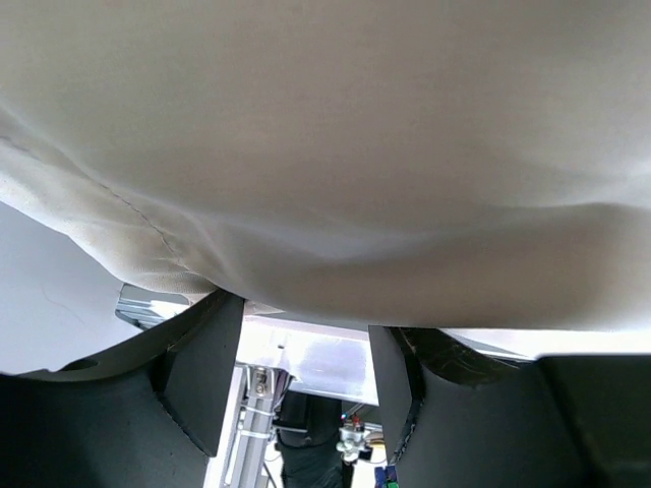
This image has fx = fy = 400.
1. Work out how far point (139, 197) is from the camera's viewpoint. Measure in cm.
about 10.0 cm
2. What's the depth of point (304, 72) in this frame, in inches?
about 2.6 in
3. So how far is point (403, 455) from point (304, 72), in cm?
about 7.8 cm
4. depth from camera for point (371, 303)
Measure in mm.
about 110 mm
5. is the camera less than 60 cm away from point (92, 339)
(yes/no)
yes
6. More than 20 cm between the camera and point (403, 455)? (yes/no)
no
